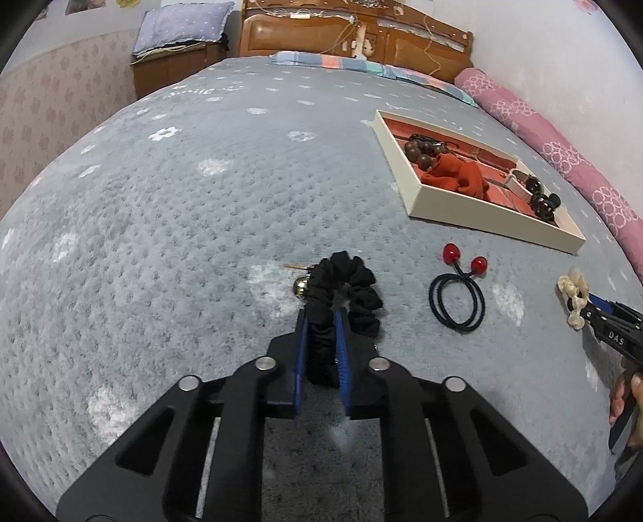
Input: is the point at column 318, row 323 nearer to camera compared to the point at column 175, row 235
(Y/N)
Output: Y.
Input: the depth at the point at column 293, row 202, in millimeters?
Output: About 200 mm.
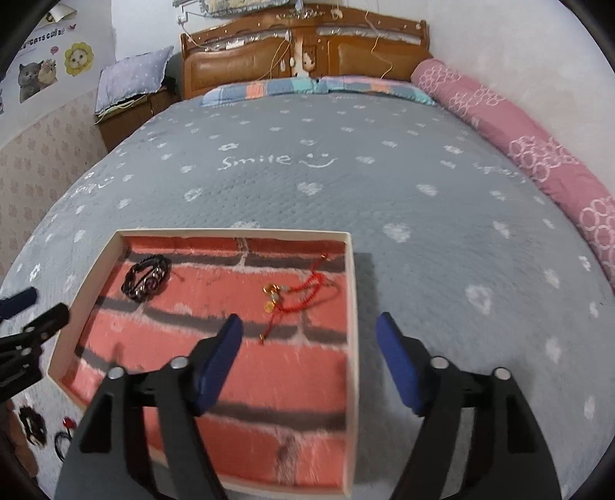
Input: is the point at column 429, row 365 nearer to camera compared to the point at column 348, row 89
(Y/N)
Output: Y.
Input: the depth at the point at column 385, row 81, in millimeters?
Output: About 1067 mm.
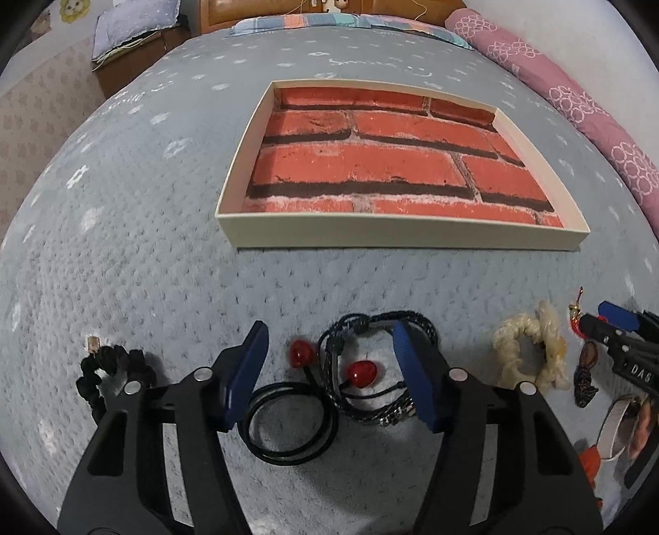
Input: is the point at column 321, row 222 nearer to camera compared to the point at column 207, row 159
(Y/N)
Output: Y.
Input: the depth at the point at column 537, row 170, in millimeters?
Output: About 221 mm.
